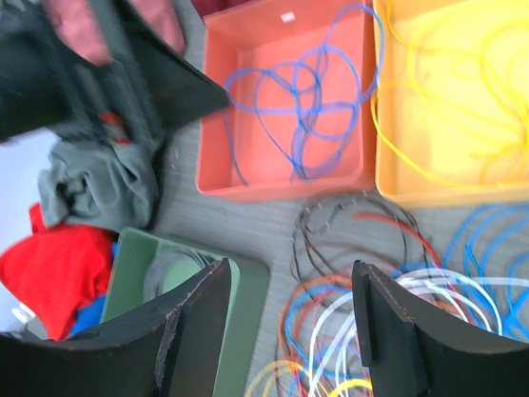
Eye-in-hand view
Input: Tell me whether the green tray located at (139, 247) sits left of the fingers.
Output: Yes
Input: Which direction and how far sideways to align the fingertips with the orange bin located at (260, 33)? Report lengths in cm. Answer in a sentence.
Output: Seen from the wrist camera, the orange bin located at (260, 33) is offset from the fingertips by 4.2 centimeters to the left.
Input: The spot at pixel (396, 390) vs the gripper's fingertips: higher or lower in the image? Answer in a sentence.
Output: The spot at pixel (396, 390) is lower in the image.
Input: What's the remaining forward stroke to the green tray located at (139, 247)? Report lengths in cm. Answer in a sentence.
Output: The approach depth from the fingertips to the green tray located at (139, 247) is about 19.5 centimeters.
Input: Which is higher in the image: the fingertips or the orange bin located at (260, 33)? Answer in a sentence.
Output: The orange bin located at (260, 33) is higher in the image.
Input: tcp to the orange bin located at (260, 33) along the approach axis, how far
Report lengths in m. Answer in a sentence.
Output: Along the tool axis, the orange bin located at (260, 33) sits beyond the tool tip by 0.360 meters.
